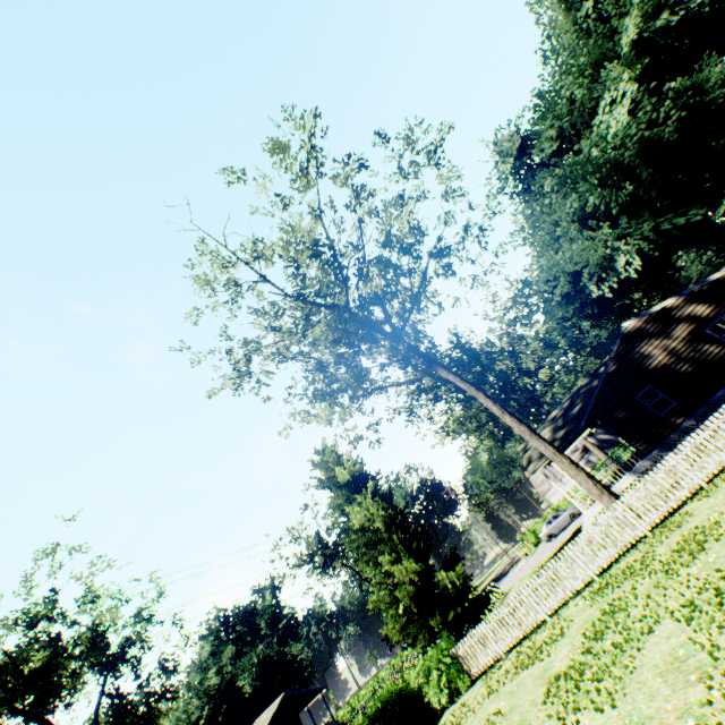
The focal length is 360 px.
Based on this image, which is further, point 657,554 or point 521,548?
point 521,548

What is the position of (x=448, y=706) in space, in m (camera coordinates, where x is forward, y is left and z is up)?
(15.48, -3.65, -14.69)

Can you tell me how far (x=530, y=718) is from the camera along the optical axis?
28.4 ft

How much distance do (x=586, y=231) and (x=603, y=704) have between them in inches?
1207

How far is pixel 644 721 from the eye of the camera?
18.5ft

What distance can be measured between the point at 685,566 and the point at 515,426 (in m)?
8.60

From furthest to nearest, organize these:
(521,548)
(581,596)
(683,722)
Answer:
(521,548)
(581,596)
(683,722)

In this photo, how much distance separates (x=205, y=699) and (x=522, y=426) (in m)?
62.3

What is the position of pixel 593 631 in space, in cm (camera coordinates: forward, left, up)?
(981, -624, -728)

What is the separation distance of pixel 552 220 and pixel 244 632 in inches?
2890

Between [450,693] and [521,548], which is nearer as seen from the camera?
[450,693]

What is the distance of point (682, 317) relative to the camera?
20.8 meters

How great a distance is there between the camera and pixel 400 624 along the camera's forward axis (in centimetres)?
2181

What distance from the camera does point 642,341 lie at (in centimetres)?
2162

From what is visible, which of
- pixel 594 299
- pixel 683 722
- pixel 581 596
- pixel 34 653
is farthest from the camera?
pixel 594 299

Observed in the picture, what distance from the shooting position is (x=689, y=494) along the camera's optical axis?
12531mm

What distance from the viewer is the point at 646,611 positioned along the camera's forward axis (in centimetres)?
852

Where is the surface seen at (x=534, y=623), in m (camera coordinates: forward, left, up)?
(14.34, -6.79, -10.33)

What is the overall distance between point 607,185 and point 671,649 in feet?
82.3

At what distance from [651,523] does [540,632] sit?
5.74m

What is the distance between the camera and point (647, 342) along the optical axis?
2150cm

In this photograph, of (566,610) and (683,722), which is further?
(566,610)

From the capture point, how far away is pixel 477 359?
22.2m
